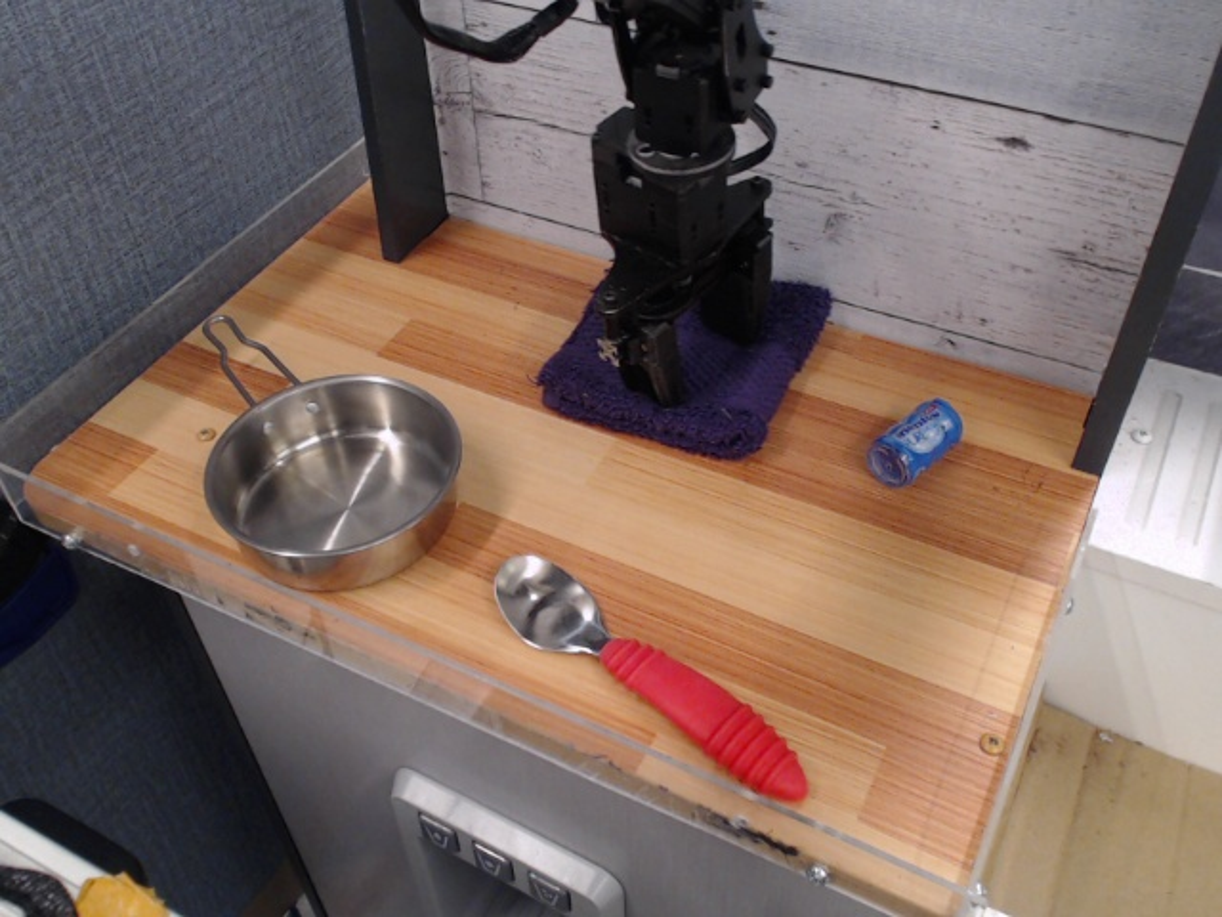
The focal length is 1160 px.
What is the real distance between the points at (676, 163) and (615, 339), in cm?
7.1
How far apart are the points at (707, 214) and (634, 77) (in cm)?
6.1
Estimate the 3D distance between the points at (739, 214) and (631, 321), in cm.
6.7
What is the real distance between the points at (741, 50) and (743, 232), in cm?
9.3
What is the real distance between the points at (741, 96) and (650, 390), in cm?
12.9
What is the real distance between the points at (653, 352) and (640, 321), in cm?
1.3
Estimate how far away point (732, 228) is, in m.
0.46
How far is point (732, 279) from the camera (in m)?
0.50
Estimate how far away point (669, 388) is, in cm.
47.5
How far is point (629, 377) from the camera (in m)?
0.49
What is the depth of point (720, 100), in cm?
41.2
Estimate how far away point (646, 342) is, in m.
0.45
